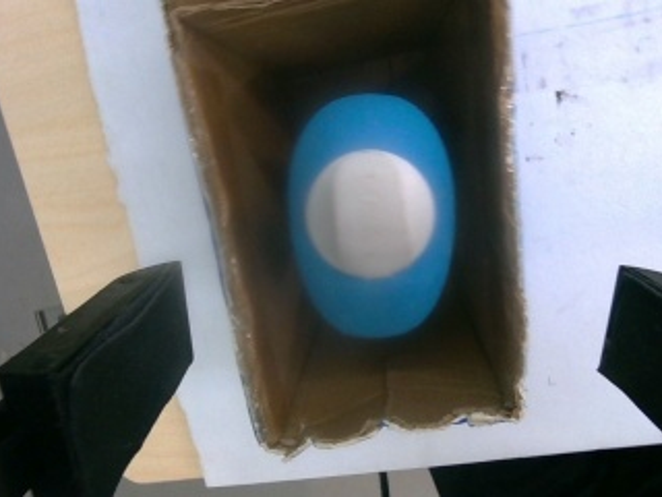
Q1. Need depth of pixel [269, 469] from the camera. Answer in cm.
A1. Judging by eye, pixel [269, 469] is 36.1 cm from the camera.

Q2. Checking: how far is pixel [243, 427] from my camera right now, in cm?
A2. In this image, the depth of pixel [243, 427] is roughly 35.7 cm.

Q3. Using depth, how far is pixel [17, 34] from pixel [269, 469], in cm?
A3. In the real scene, pixel [17, 34] and pixel [269, 469] are separated by 37.3 cm, point to point.

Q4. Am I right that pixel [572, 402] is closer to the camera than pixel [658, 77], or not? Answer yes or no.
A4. no

